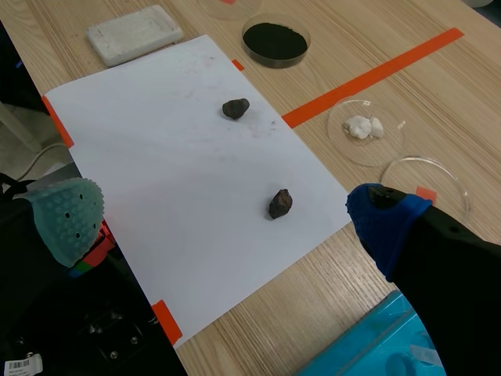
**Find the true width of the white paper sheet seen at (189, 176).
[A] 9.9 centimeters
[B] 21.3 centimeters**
B

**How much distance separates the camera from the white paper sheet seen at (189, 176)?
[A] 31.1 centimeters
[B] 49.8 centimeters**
A

